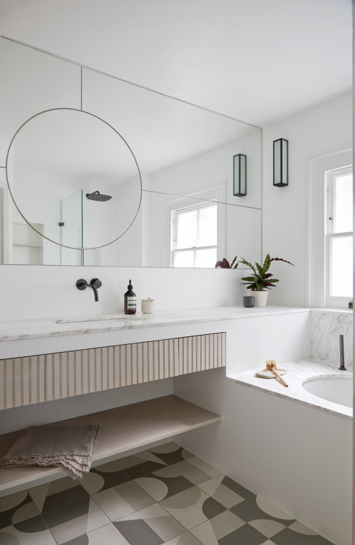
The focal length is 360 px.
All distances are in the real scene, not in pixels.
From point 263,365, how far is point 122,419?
87 centimetres

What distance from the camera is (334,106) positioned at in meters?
2.43

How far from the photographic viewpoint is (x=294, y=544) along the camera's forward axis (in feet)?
4.79

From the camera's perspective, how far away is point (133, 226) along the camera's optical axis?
222 centimetres

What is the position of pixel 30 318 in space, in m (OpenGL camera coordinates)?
(-0.75, -0.24, -1.84)

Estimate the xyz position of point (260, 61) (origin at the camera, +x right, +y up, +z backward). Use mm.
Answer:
(467, 1182, -2014)

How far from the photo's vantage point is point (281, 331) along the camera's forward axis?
7.52 feet

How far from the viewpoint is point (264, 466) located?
69.1 inches

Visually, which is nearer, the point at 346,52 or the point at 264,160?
the point at 346,52

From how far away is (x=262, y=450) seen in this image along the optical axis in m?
1.77

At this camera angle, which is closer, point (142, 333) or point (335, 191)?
point (142, 333)

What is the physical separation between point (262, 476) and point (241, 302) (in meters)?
1.27

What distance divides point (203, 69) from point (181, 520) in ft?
7.68

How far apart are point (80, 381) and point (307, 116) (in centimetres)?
234

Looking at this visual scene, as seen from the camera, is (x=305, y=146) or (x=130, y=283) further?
(x=305, y=146)

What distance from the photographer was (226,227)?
2660mm

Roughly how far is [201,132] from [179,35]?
2.58 feet

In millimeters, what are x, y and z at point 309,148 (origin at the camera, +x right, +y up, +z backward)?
(949, 893, -2592)

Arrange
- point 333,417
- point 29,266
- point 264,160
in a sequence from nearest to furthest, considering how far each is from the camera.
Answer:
point 333,417, point 29,266, point 264,160

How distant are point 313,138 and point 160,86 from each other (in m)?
1.13

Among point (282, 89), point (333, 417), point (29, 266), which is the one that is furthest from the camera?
point (282, 89)

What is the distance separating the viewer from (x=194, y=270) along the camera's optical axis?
250 cm

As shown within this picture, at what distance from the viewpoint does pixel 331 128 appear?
2451 mm
